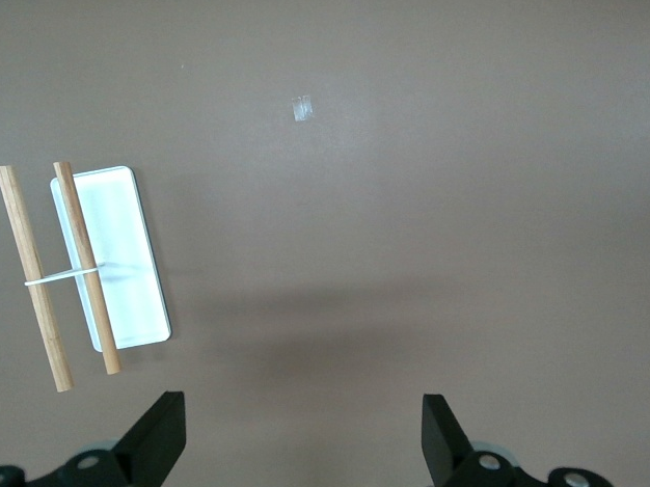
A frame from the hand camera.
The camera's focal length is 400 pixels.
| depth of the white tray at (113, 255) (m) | 0.536 |
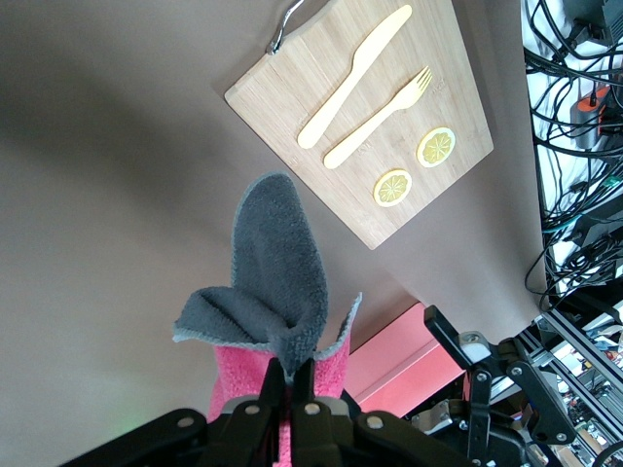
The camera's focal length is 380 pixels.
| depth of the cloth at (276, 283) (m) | 0.186 |
